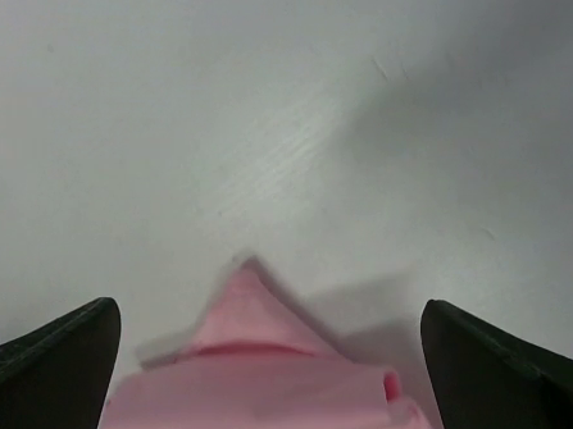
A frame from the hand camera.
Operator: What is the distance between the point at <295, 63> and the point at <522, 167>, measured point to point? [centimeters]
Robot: I get 13.0 centimeters.
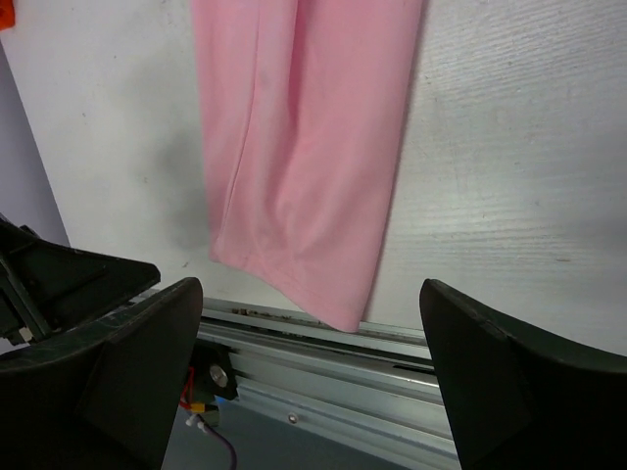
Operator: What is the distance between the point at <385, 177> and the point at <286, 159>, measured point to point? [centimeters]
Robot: I get 8.5 centimeters.
